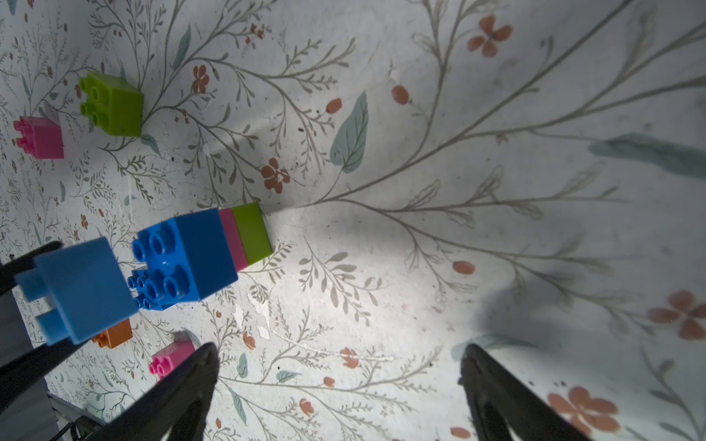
Question: Would a 4.5 cm advance of the TCP along its approach vector fall short of the pink brick near (167, 359)? Return a boolean.
Answer: True

Question: what depth is the blue square lego brick near (182, 248) at
Give it in cm. Just the number.
Answer: 9.7

Question: How much approach distance remains between the fingertips and the small blue brick near (57, 274)? Give it in cm. Just the number.
Answer: 1.6

Question: If the end effector should aim straight at the blue square lego brick near (182, 248), what in-plane move is needed? Give it in cm.
Answer: left by 6.3; up by 3.4

